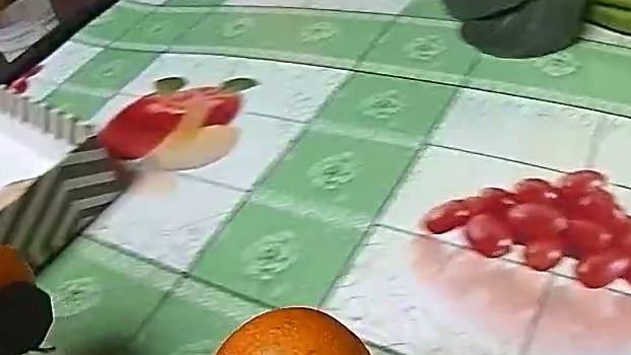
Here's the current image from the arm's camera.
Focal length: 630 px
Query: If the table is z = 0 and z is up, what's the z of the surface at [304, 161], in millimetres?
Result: 0 millimetres.
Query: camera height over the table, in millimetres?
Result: 163 millimetres.
